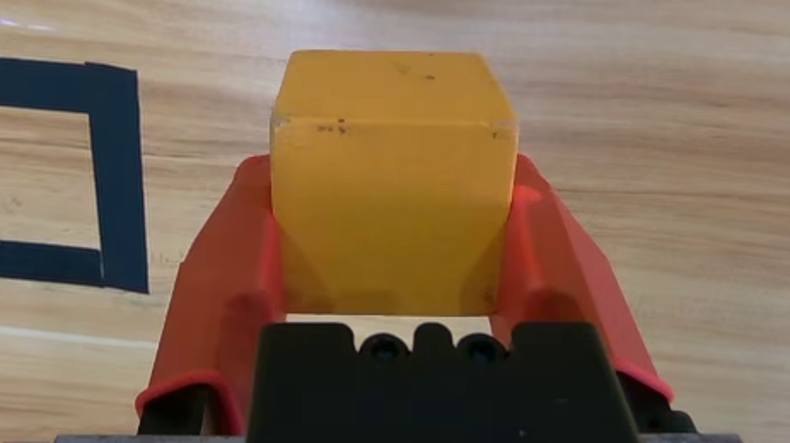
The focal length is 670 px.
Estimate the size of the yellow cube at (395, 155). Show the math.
True size ≈ 5.2 cm
Edges: (395, 51), (395, 314)
Size in the image = 314 - 51 = 263 px
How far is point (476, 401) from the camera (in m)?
0.072
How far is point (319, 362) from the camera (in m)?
0.077
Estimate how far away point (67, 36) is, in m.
0.244
